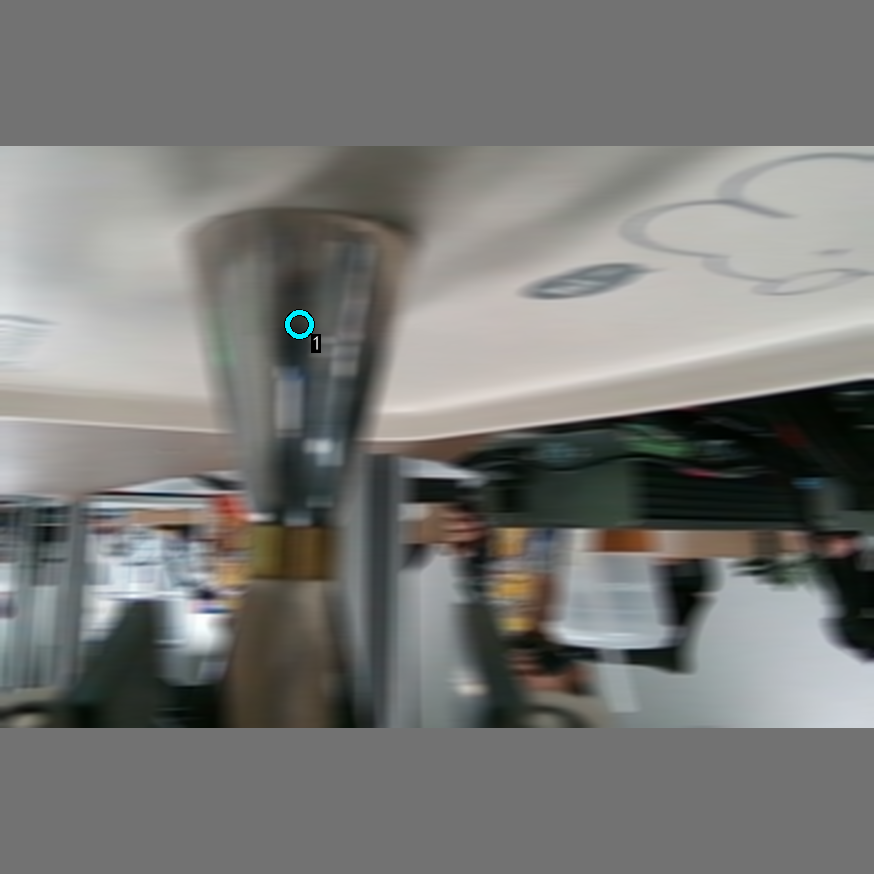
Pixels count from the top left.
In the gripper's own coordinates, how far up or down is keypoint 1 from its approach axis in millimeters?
up: 69 millimetres
